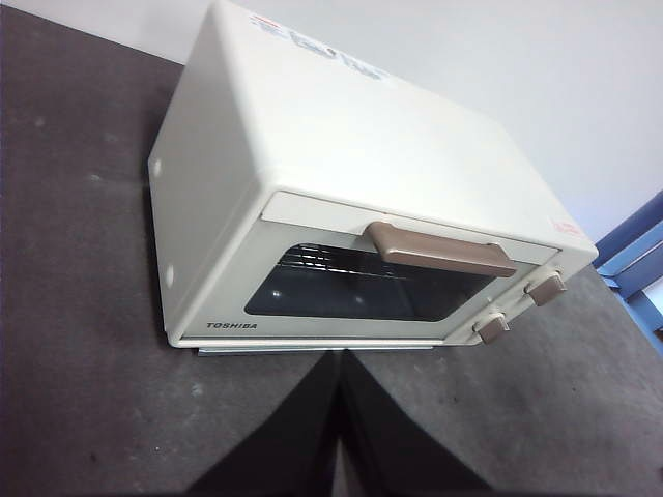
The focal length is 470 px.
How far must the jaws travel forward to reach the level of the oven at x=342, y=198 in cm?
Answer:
Around 16.1 centimetres to go.
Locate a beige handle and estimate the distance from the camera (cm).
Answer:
x=440, y=252, 31.5 centimetres
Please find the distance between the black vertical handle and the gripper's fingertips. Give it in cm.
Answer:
This image doesn't seem to have a black vertical handle in it.
